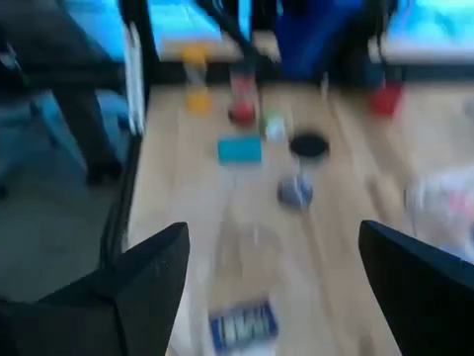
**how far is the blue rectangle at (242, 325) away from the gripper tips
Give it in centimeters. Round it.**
~24 cm

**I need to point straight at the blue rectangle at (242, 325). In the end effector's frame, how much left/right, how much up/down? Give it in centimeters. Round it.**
2 cm left / 19 cm down

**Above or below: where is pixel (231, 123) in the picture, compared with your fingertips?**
above

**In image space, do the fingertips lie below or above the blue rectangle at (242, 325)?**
above

